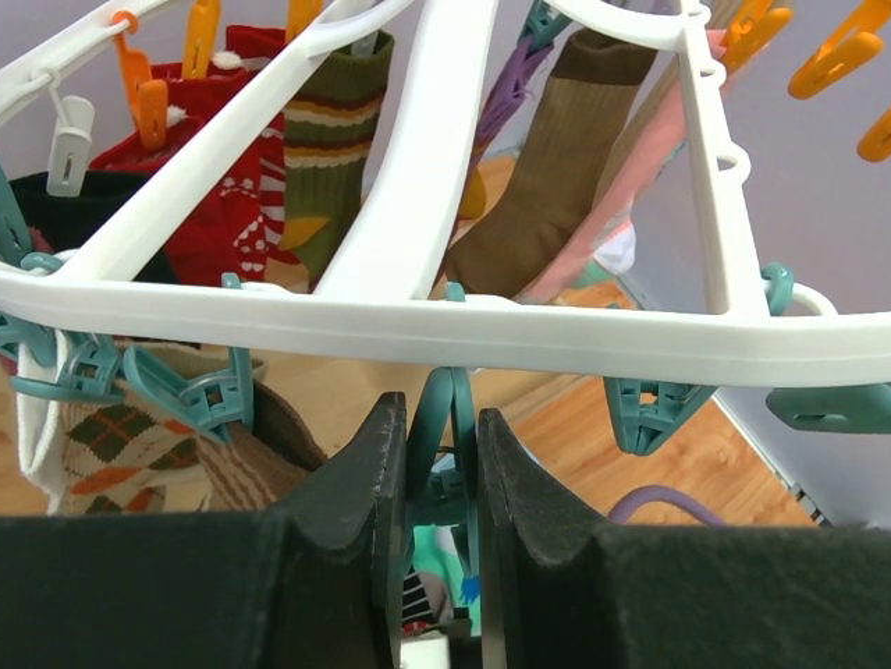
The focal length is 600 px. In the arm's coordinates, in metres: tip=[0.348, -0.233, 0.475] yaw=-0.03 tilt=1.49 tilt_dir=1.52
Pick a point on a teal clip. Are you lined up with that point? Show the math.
Teal clip: at (446, 397)
Spot straight below the gripper: (444, 415)
Error right in the image ≈ -0.006 m
Error up in the image ≈ -0.007 m (measured in the arm's xy plane; from this camera angle, the point appears above the landing spot)
Image right, in the arm's axes = (cos(yaw), sin(yaw)) = (cos(-0.03), sin(-0.03)) = (1.000, -0.030)
Image up, in the arm's axes = (-sin(yaw), cos(yaw)) = (0.030, 1.000)
Move = error right * image right + error up * image up = -0.006 * (1.000, -0.030) + (-0.007) * (0.030, 1.000) = (-0.006, -0.007) m
Goal = tip + move = (0.348, -0.233) + (-0.006, -0.007) = (0.342, -0.240) m
Distance to move = sqrt((-0.006)^2 + (-0.007)^2) = 0.009 m
Lined up (within 0.02 m)? 0.009 < 0.02, so yes
